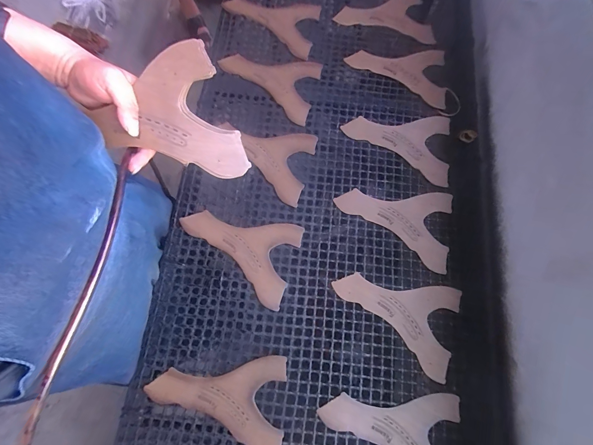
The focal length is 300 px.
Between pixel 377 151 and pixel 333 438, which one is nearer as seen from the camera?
pixel 333 438

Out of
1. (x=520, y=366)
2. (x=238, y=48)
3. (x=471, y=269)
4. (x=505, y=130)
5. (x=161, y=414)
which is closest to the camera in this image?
(x=520, y=366)

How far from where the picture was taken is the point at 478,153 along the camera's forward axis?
0.620 meters

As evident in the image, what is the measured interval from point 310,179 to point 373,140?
16.3 cm

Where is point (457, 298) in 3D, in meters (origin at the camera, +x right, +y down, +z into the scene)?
(0.293, 0.137, 0.524)

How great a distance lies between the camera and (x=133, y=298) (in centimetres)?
40.2

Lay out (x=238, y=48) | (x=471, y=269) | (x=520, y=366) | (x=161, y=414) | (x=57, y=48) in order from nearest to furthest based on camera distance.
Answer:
(x=57, y=48)
(x=520, y=366)
(x=161, y=414)
(x=471, y=269)
(x=238, y=48)

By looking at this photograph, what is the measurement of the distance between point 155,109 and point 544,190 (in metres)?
0.608

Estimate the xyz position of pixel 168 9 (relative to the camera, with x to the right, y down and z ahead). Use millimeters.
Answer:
(-636, -1073, 1596)

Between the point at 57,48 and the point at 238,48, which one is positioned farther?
the point at 238,48

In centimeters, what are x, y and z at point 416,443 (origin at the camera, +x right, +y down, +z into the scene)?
(19.0, 34.8, 45.1)

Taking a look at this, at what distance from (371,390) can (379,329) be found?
0.098 m

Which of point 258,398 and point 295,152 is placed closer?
point 258,398

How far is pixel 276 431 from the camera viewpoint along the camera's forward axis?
1.508 feet

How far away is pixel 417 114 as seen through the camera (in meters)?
0.646

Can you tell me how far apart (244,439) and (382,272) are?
35.2cm

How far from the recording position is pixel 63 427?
1.047 m

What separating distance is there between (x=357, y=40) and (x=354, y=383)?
733 millimetres

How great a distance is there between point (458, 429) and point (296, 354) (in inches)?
11.20

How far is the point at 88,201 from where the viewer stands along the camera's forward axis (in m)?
0.287

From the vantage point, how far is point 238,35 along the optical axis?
0.728 m

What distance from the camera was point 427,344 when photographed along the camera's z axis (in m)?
0.504

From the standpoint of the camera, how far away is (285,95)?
0.656m
